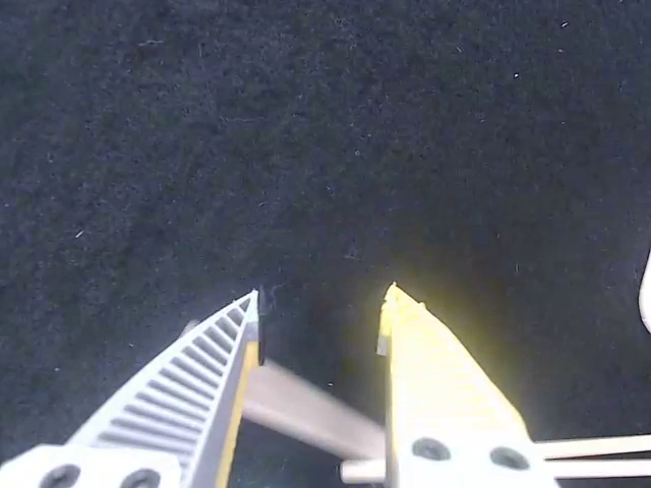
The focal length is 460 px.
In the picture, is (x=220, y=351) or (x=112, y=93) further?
(x=112, y=93)

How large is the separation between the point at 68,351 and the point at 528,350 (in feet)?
0.56

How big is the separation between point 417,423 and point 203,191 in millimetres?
114

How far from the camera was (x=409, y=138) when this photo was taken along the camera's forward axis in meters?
0.19

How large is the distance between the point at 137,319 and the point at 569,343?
0.560ft

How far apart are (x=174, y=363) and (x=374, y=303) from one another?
9.4 centimetres

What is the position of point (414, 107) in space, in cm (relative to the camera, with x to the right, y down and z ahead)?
(4.1, -5.4, 19.0)

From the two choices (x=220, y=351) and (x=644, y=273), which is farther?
(x=644, y=273)

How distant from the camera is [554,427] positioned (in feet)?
0.62

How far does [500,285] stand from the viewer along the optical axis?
7.46 inches

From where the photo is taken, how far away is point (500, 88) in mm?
201

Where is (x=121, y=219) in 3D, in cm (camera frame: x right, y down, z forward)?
(-6.6, -0.7, 15.9)

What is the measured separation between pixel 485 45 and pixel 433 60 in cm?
2.7

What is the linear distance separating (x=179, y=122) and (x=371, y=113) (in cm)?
7.4

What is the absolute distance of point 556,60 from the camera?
0.686ft

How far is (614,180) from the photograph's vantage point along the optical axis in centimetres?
20.8

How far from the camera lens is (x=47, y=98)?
0.16 meters

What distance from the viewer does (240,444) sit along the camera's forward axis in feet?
0.53

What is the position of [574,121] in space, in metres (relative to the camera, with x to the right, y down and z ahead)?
(0.116, -0.052, 0.207)

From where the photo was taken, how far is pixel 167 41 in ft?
0.56

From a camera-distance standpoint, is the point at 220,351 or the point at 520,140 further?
the point at 520,140
